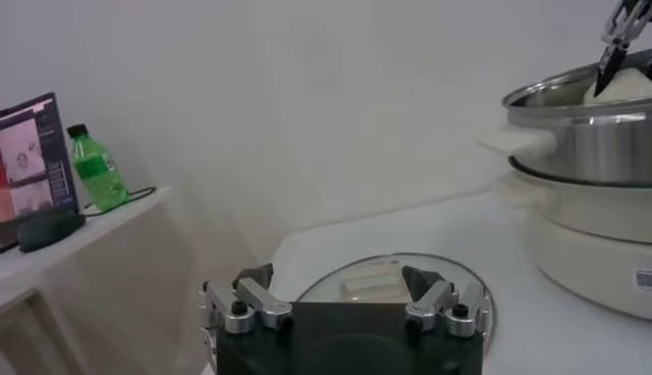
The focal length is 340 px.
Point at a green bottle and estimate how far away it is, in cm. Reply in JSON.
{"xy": [98, 168], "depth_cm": 62.6}
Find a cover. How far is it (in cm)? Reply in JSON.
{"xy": [386, 280], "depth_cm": 42.8}
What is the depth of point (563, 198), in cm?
33.8
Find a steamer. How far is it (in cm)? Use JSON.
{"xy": [591, 143], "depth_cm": 29.5}
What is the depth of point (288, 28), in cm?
66.3
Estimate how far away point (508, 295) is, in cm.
41.6
